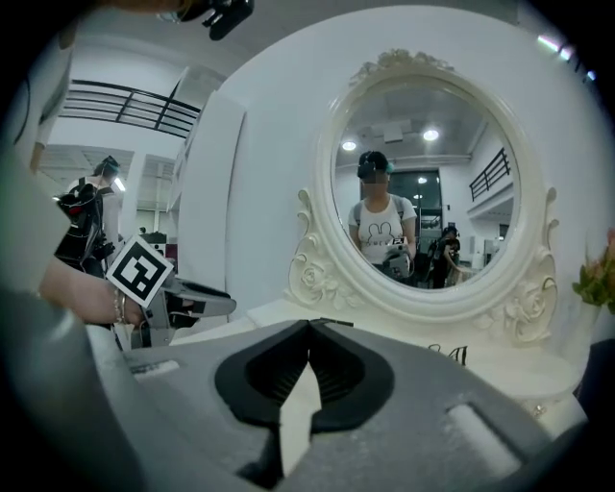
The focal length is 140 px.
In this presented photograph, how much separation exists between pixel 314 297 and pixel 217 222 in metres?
0.644

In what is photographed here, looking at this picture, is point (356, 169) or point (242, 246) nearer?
point (356, 169)

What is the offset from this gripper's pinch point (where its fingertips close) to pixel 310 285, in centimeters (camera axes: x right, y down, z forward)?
(1.1, 4.6, 24.6)

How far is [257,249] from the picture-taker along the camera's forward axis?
1.871 feet

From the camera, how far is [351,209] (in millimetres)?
340

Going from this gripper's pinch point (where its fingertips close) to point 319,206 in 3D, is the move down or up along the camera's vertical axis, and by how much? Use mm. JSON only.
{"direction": "up", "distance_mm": 151}

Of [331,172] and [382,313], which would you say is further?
[331,172]

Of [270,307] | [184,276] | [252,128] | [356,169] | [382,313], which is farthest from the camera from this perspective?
[252,128]

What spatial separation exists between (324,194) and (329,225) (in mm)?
80

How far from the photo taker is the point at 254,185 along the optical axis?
1.941 ft

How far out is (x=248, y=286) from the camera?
24.00 inches

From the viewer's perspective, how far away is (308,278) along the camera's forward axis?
1.160 feet

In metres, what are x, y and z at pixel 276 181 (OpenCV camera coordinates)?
(-0.123, -0.243, 0.510)

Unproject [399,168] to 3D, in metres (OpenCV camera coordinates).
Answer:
(0.218, -0.187, 0.294)

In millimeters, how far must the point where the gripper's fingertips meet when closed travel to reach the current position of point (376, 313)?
249

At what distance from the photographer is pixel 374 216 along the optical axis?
315mm

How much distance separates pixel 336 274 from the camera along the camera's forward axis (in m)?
0.336

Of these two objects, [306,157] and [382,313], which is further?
[306,157]

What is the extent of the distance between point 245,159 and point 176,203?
0.583 meters

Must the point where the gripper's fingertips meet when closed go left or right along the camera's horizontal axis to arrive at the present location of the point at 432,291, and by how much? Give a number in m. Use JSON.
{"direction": "right", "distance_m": 0.251}

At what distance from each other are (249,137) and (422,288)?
0.961 m

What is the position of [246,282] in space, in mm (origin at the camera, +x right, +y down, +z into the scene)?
(-284, 164, 617)

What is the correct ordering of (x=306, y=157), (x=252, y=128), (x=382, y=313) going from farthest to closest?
1. (x=252, y=128)
2. (x=306, y=157)
3. (x=382, y=313)

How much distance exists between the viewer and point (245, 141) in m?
0.668

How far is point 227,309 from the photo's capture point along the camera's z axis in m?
0.211

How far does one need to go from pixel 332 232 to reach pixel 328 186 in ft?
0.392

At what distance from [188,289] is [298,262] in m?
0.267
